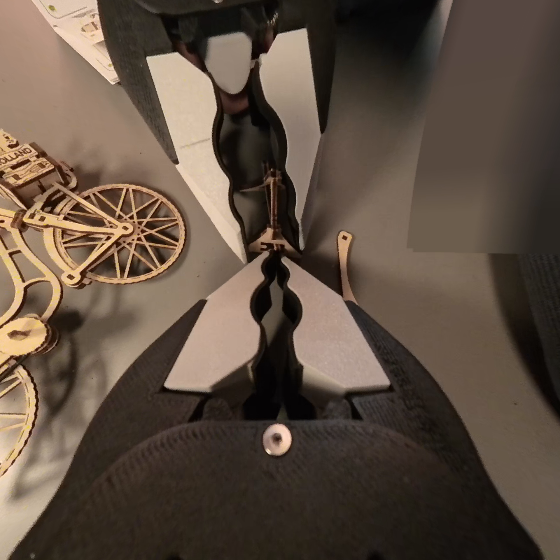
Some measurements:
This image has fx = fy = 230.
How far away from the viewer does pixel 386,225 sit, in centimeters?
approximately 16.9 centimeters
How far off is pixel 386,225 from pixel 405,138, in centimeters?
approximately 8.5 centimeters
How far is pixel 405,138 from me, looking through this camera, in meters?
approximately 0.193 meters
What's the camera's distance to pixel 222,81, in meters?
approximately 0.128 meters
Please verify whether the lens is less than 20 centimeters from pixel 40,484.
yes
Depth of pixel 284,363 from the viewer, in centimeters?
approximately 13.7 centimeters
